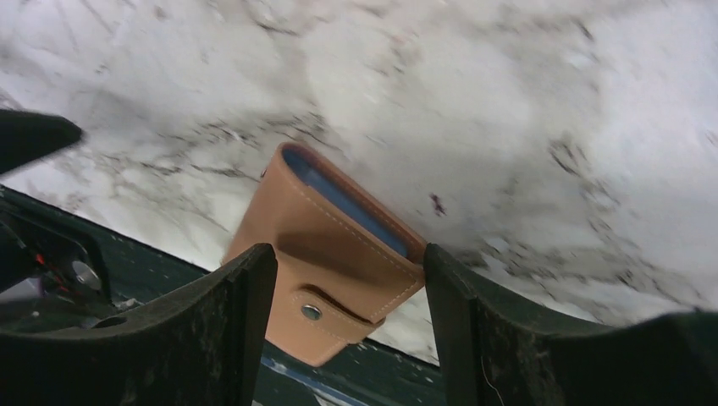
Robot, how far are your fingertips from the card holder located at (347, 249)?
a) 1.9 cm b) 4.2 cm c) 0.9 cm
c) 0.9 cm
